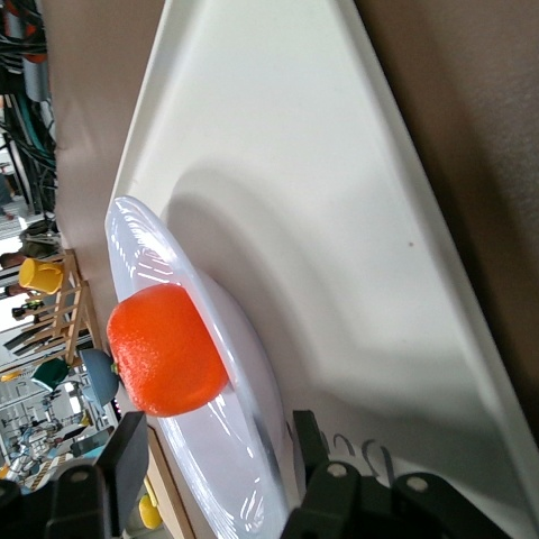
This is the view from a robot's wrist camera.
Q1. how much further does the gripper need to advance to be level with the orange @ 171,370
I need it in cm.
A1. 5.2

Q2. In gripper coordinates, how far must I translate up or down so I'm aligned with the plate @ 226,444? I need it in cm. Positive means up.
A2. -6.2

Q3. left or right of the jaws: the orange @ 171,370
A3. left

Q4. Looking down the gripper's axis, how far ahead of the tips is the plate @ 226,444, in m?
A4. 0.104

